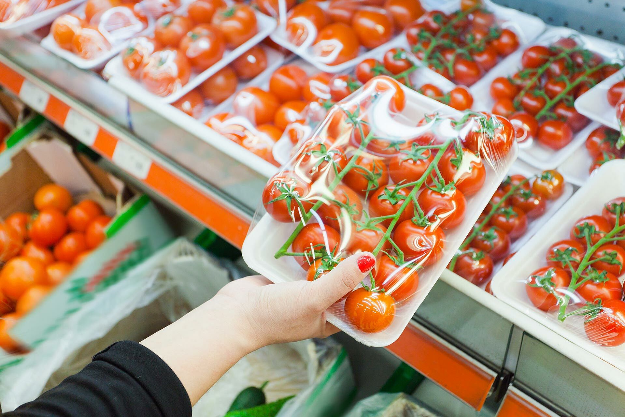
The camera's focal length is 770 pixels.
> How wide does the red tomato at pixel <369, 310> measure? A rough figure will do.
0.03 m.
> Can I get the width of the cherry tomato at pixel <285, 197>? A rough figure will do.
0.03 m.
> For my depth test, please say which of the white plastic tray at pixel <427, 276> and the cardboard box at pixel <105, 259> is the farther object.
The cardboard box.
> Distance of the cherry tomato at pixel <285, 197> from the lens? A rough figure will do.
0.49 m.
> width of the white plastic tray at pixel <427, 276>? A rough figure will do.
0.15 m.
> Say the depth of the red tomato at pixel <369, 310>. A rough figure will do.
0.45 m.
